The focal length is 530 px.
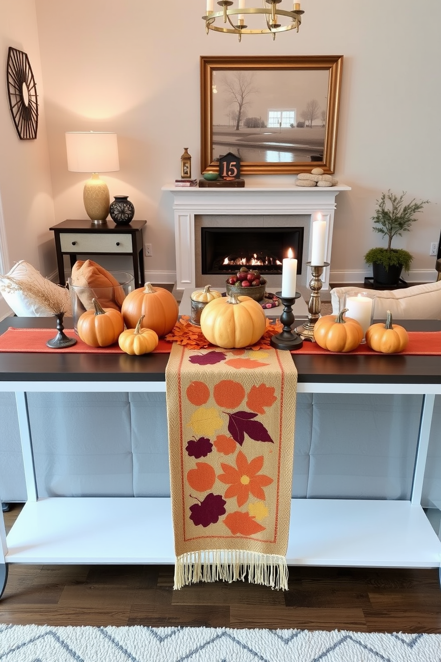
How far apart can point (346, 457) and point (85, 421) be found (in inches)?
35.6

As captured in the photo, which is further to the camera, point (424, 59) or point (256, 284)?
point (424, 59)

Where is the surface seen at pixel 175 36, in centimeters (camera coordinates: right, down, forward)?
(-40, -259, 462)

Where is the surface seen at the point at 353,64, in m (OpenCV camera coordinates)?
(1.18, -2.36, 4.66)

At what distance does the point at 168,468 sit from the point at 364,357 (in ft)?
2.61

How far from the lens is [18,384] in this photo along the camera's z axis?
1.42m

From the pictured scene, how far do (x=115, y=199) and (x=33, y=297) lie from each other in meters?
3.35

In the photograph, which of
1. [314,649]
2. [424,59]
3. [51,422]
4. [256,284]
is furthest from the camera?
[424,59]

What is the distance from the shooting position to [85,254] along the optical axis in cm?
493

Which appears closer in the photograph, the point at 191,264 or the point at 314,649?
the point at 314,649

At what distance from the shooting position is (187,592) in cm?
171

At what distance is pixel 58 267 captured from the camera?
197 inches

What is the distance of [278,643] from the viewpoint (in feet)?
5.04

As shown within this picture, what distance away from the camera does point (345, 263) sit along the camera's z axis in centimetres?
526

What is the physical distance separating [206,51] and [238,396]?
13.7 feet

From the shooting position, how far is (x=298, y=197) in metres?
4.80

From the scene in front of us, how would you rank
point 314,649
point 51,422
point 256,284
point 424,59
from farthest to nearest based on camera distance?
point 424,59 > point 256,284 > point 51,422 > point 314,649

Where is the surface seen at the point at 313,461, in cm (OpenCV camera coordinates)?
(32, 45, 183)

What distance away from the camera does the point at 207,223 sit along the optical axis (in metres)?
4.93

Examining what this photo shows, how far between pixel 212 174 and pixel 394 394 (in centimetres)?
352

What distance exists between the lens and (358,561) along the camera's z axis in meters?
1.66

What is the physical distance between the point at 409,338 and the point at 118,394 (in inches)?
38.4

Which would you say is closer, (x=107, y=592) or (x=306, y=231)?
(x=107, y=592)
